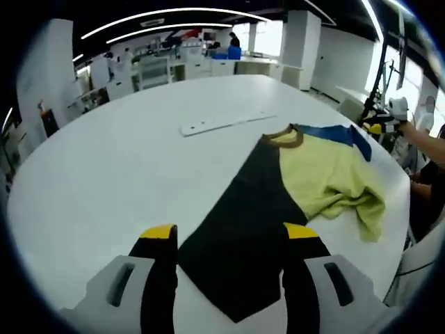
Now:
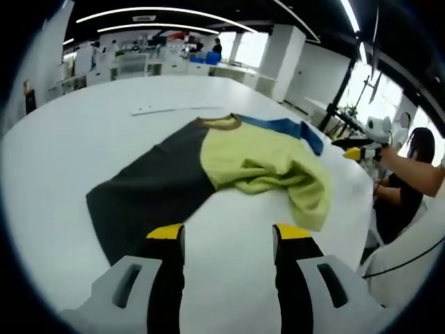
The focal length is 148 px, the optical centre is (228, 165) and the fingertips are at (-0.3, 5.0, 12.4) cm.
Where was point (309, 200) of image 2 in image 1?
[375, 219]
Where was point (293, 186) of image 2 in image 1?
[360, 205]
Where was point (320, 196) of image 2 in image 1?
[382, 213]
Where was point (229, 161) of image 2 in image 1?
[311, 188]
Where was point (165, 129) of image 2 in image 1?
[234, 153]
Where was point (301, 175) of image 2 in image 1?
[368, 195]
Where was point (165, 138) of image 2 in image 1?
[240, 166]
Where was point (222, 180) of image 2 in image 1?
[312, 212]
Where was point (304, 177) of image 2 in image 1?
[370, 196]
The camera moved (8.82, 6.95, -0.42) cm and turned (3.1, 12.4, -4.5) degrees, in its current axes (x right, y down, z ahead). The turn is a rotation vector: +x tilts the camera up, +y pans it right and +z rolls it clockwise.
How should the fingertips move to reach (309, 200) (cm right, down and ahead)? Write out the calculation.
Match in image 1: (375, 219)
Lens distortion: too large to triangulate
Estimated depth ~ 19.2 cm
Right of the camera ~ 12.0 cm
Down from the camera ~ 5.3 cm
From the fingertips = (right, down, depth) - fingertips = (12.0, 5.3, 19.2) - (-0.3, 5.0, 12.4) = (12.3, 0.3, 6.8) cm
Between the fingers? no
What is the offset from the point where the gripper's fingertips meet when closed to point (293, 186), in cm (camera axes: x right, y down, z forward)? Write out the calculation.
Match in image 1: (360, 205)
Lens distortion: too large to triangulate
Estimated depth ~ 23.8 cm
Right of the camera ~ 11.2 cm
Down from the camera ~ 3.6 cm
From the fingertips = (right, down, depth) - fingertips = (11.2, 3.6, 23.8) - (-0.3, 5.0, 12.4) = (11.5, -1.4, 11.4) cm
Between the fingers? no
